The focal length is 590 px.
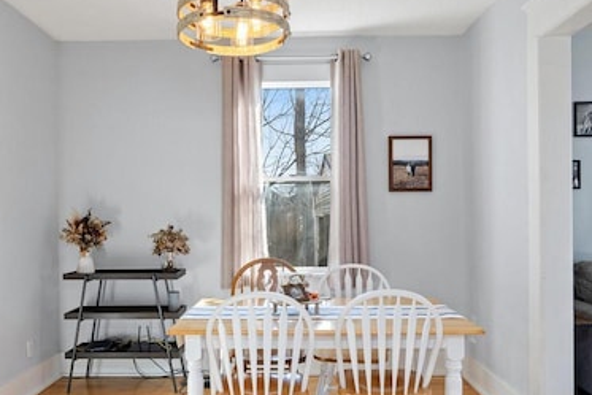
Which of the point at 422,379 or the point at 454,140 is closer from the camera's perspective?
the point at 422,379

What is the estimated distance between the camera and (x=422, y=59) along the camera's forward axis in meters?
4.83

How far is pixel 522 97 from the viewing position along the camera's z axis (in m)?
3.55

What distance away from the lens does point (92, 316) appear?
4.38 metres

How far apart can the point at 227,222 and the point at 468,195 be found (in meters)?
1.90

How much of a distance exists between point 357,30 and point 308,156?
41.4 inches

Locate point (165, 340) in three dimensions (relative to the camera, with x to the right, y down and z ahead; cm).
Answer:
(-98, 107, 440)

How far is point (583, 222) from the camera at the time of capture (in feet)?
15.0

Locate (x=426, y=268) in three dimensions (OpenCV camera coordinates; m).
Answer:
(1.04, 0.57, 4.78)

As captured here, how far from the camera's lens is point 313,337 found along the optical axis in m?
2.71

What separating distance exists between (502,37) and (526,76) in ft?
1.78

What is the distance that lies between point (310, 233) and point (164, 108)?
61.7 inches

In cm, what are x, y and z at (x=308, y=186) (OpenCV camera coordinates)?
(10, -9, 490)

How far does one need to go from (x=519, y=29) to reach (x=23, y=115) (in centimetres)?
334

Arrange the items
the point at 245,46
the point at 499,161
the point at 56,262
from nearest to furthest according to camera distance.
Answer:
the point at 245,46
the point at 499,161
the point at 56,262

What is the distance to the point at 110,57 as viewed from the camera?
15.8 feet

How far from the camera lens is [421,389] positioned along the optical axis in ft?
9.27

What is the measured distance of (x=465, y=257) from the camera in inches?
188

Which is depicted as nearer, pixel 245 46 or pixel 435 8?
pixel 245 46

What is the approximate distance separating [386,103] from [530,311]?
2.08 metres

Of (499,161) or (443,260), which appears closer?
(499,161)

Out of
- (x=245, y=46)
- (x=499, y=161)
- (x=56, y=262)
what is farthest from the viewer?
(x=56, y=262)

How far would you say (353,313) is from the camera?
128 inches
